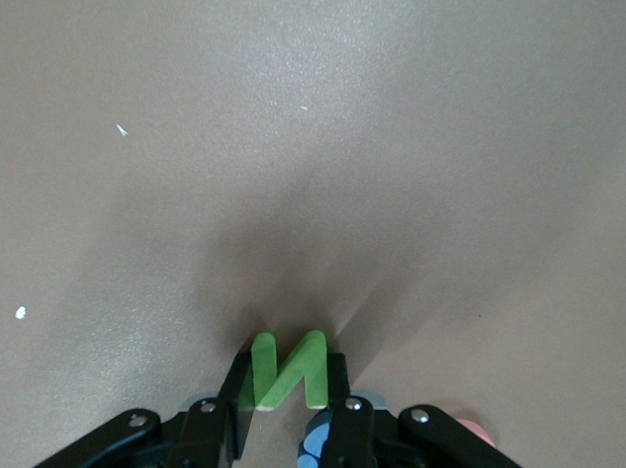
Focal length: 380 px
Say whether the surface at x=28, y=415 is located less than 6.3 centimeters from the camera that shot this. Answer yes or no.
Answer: no
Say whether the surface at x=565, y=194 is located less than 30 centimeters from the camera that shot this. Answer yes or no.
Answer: yes
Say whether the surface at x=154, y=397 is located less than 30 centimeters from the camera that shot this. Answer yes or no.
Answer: yes
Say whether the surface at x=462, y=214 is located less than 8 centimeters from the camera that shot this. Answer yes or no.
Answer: no
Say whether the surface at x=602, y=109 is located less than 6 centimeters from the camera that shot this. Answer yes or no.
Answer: no
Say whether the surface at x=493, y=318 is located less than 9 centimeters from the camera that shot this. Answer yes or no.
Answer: no
